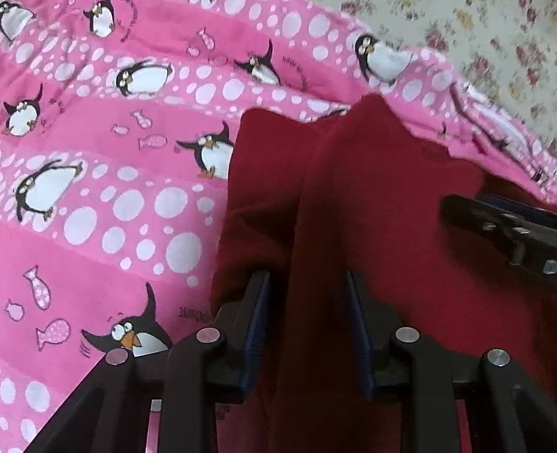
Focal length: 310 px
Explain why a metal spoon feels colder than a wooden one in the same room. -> Metal conducts heat away from your hand faster than wood does, so it feels colder even at the same temperature.
How far back from the lens is the spot at x=541, y=166 in cm? -> about 27.1cm
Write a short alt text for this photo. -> A black gripper reaches toward a crumpled dark red cloth lying on a pink fabric printed with penguins.
distance the spot at x=541, y=166 and the spot at x=168, y=72
[cm] -> about 43.4cm
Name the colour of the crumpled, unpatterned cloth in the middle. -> Dark red
The pink penguin-print blanket at x=59, y=162 and the spot at x=95, y=269: which of them is farther from the lens? -> the pink penguin-print blanket at x=59, y=162
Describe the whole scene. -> A piece of dark red fabric lies bunched up on a pink cloth patterned with cartoon penguins, fish and pale dots. Black gripper parts reach in from the bottom and right edges. A pale floral fabric is visible at the top right.
